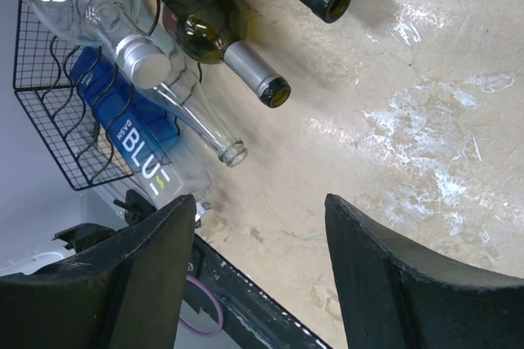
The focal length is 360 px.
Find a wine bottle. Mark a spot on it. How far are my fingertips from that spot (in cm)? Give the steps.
Where the fingertips would meet: pixel (256, 221), depth ≈ 14.8 cm
Wine bottle: pixel (202, 18), depth ≈ 34.0 cm
Forward = object depth − fingertip depth = 34.0 − 14.8 = 19.2 cm
Right of the fingertips ≈ -5.4 cm
Down from the fingertips ≈ -16.1 cm
Straight-line distance = √(forward² + right² + down²) = √(19.2² + (-5.4)² + (-16.1)²) = 25.6 cm
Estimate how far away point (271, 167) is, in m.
0.415
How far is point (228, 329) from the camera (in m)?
0.518
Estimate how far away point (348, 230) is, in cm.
11.5
